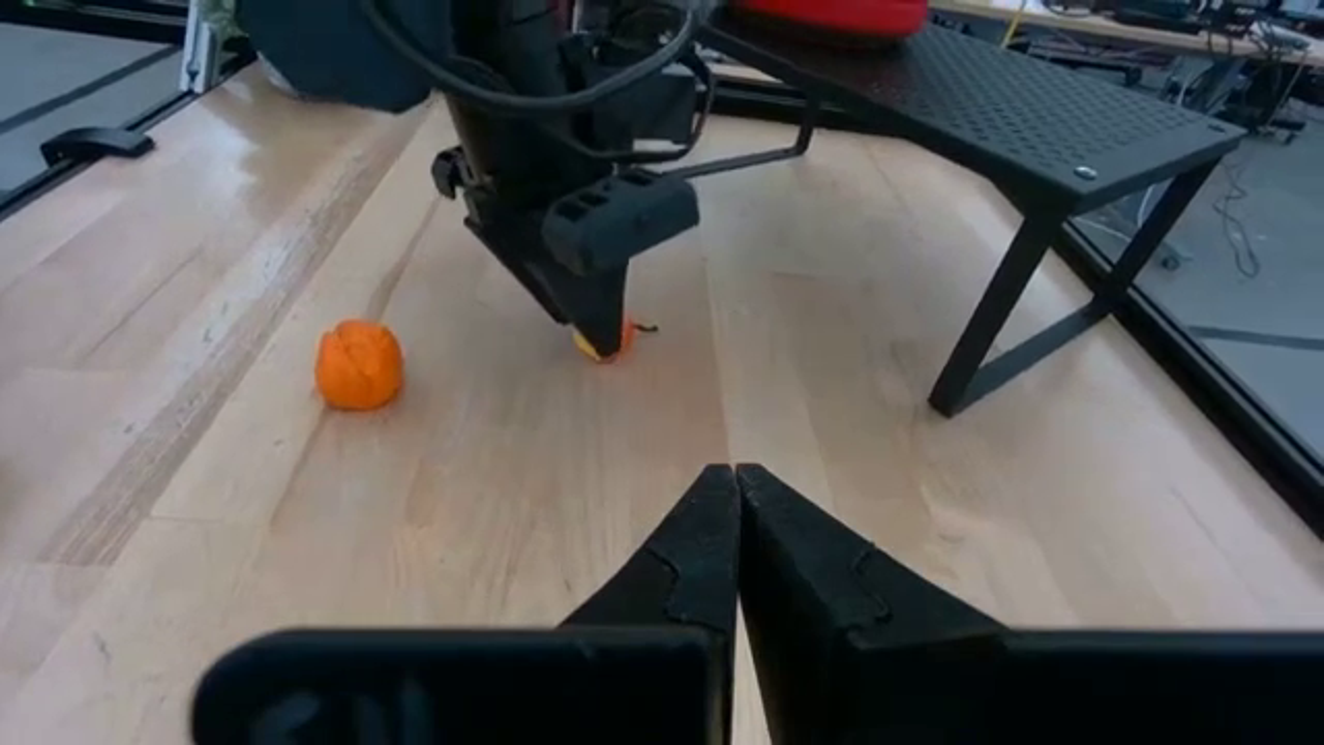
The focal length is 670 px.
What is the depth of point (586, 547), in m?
0.272
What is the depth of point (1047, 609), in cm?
27.9
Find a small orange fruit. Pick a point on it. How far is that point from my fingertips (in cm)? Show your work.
Where the fingertips would meet: at (729, 491), depth ≈ 10.9 cm
Small orange fruit: at (360, 359), depth ≈ 30.1 cm
Ahead = object depth − fingertip depth = 30.1 − 10.9 = 19.2 cm
Right of the fingertips ≈ -14.7 cm
Down from the fingertips ≈ -2.7 cm
Distance = √(ahead² + right² + down²) = √(19.2² + (-14.7)² + (-2.7)²) = 24.3 cm
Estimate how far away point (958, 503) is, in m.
0.318
